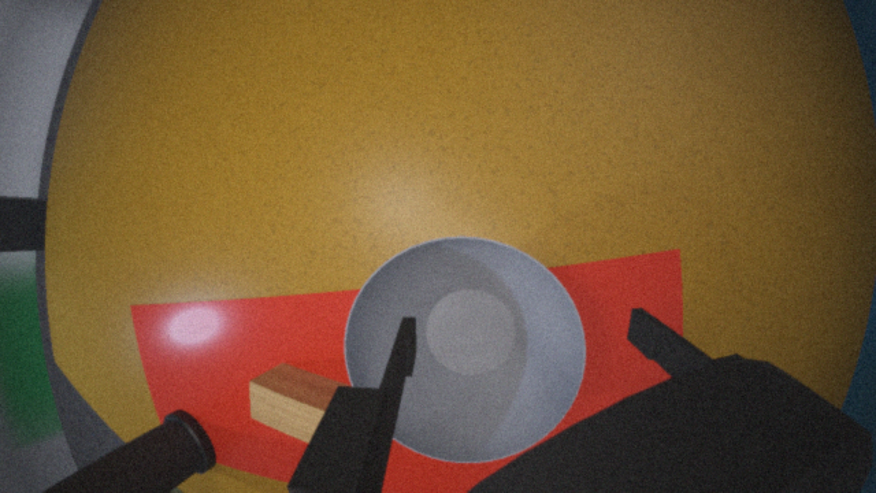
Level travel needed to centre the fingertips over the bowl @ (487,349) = 48 mm
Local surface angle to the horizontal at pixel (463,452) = 74 deg
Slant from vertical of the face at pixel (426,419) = 30 deg
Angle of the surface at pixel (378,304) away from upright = 28 deg
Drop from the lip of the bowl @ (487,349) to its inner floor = 63 mm
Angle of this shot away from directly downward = 10 deg
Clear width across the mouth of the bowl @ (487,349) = 142 mm
